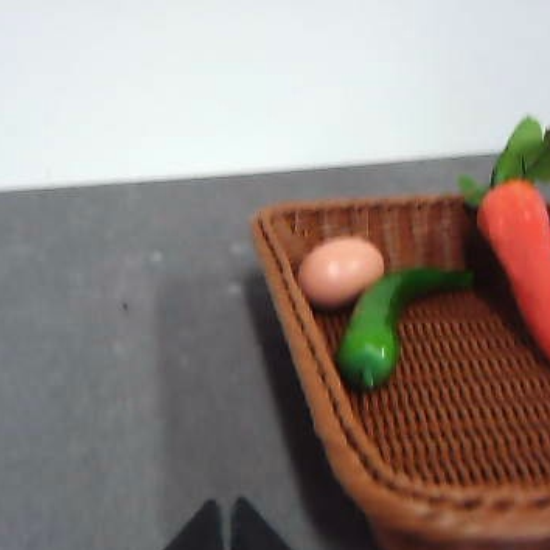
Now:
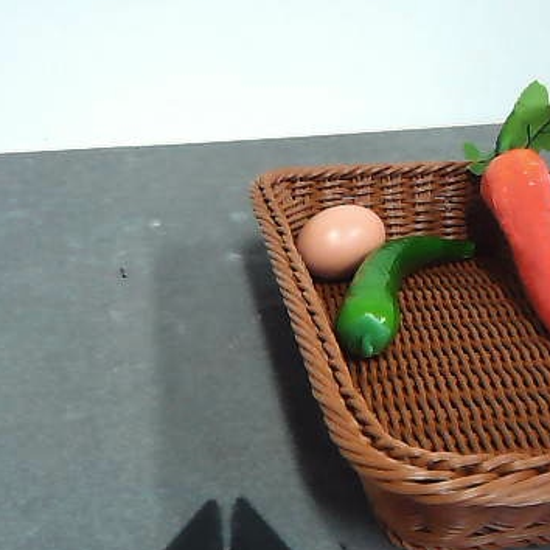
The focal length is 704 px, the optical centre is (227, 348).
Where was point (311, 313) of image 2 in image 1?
[312, 348]
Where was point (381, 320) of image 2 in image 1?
[381, 353]
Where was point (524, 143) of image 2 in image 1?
[519, 176]
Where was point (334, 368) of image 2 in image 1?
[336, 403]
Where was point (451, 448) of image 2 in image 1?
[453, 478]
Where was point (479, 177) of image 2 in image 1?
[475, 210]
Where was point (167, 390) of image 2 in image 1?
[170, 424]
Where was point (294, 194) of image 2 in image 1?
[293, 229]
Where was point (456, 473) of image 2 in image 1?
[457, 507]
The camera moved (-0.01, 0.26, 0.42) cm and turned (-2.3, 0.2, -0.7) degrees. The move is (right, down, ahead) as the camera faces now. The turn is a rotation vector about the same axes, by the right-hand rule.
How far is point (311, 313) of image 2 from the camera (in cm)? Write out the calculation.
Match in image 1: (312, 348)
Lens distortion: small
Without the rotation = (312, 348) rotated by (2.3, -0.2, 0.7) degrees = (310, 321)
Parallax in y = 321 − 313 = 8 px, too small to triangulate
Depth by eye ≈ 30.0 cm
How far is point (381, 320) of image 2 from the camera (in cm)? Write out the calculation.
Match in image 1: (381, 353)
Lens distortion: small
Without the rotation = (381, 353) rotated by (2.3, -0.2, 0.7) degrees = (379, 327)
Parallax in y = 327 − 320 = 7 px, too small to triangulate
Depth by eye ≈ 34.5 cm
